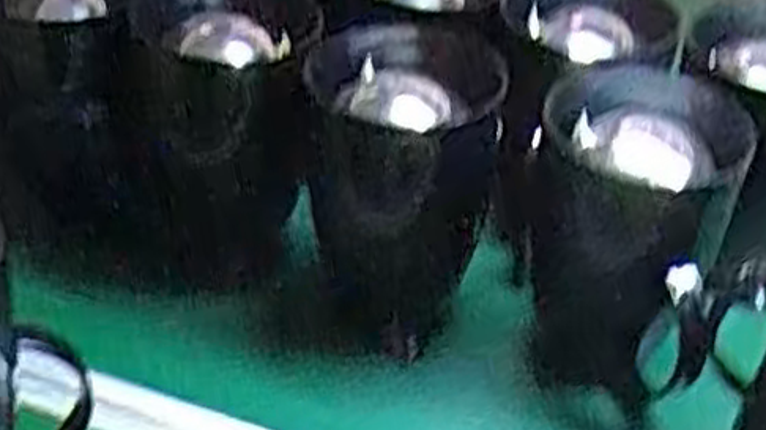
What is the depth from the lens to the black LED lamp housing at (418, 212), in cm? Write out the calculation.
Edges: (409, 23), (409, 360)
Physical span parallel to the image plane ≈ 24.8 cm
Apparent span = 360 − 23 = 337 px
Focal length ≈ 1150 px
Distance = focal length × physical span ÷ apparent span = 1150 × 24.8 ÷ 337 = 84.6 cm
